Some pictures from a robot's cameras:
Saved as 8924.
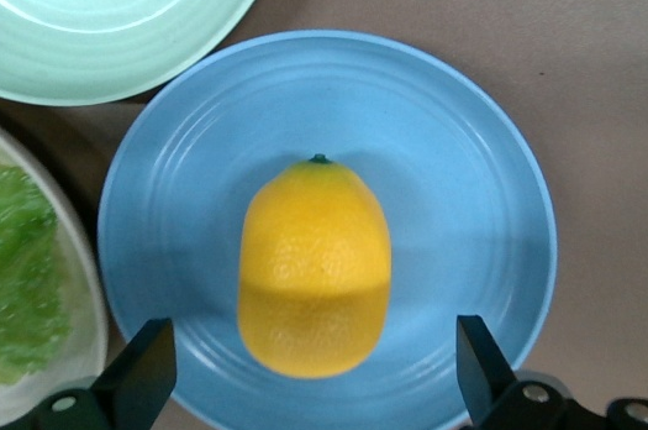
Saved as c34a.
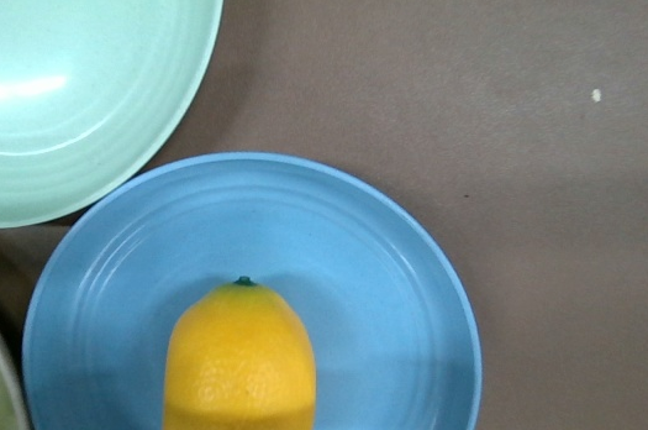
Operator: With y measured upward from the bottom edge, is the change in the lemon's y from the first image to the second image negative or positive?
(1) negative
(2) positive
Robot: 1
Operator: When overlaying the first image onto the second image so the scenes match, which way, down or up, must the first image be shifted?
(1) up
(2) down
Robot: 2
